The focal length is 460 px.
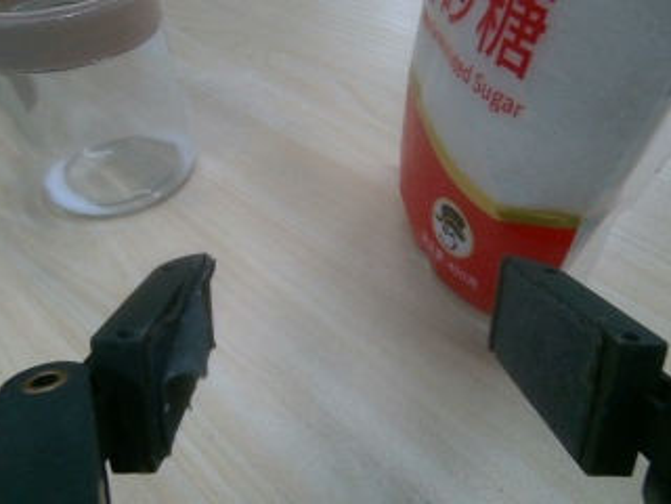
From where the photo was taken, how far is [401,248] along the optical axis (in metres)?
0.209

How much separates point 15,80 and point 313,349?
151 mm

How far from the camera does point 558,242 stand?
13.7 centimetres

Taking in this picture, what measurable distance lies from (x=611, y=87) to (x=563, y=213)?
0.037 meters

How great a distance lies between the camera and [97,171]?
0.655 feet

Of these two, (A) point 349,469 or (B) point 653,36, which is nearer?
(B) point 653,36

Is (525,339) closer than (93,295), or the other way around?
(525,339)

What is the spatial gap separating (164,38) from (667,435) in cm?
21.3

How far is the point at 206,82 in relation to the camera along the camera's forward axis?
31.1 cm

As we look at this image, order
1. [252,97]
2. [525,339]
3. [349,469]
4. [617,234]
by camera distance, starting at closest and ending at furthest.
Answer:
[525,339]
[349,469]
[617,234]
[252,97]

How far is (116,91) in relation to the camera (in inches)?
7.02

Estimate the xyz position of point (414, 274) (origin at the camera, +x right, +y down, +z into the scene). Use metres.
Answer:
(0.034, 0.010, 0.200)

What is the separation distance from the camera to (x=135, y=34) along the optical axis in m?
0.169

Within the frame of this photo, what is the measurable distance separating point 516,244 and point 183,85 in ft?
0.848

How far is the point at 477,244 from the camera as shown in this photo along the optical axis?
15.5cm

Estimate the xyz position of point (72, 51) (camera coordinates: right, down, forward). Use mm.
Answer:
(-94, -72, 157)

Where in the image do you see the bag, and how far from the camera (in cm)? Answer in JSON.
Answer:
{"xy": [535, 137], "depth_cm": 11.9}

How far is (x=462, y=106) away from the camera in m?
0.135
